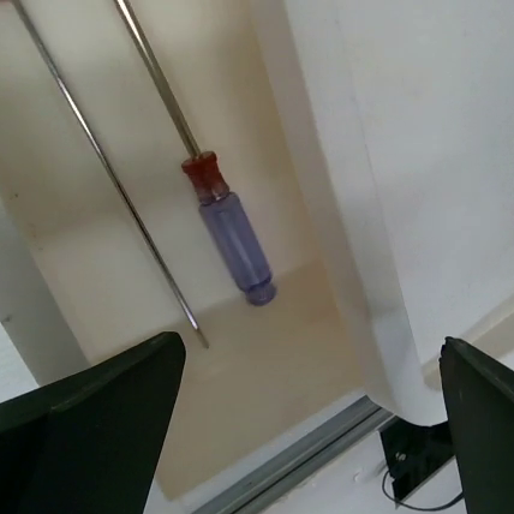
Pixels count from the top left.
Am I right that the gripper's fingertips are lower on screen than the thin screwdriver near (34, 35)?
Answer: Yes.
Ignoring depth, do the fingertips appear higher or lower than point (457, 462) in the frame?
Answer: Higher.
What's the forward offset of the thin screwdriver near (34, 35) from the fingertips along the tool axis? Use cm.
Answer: 9.8 centimetres.
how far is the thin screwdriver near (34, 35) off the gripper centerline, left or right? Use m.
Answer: 0.102 metres left.
